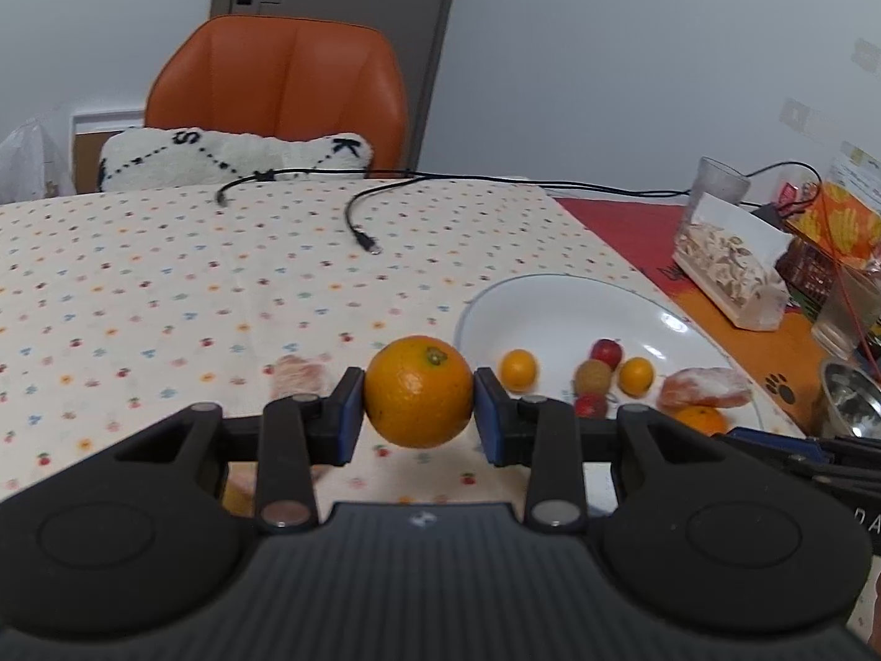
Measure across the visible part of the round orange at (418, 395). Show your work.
Real size ~ 3.5 cm
Edges: (418, 336), (418, 448)
Size in the image = 448 - 336 = 112 px
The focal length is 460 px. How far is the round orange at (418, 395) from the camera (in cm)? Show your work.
Depth = focal length * real size / size in the image = 460 * 3.5 / 112 = 14.4 cm
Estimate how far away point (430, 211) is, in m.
0.479
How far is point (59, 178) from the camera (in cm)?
114.0
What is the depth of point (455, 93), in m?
1.624
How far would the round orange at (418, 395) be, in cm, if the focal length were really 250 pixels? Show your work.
Depth = focal length * real size / size in the image = 250 * 3.5 / 112 = 7.8 cm
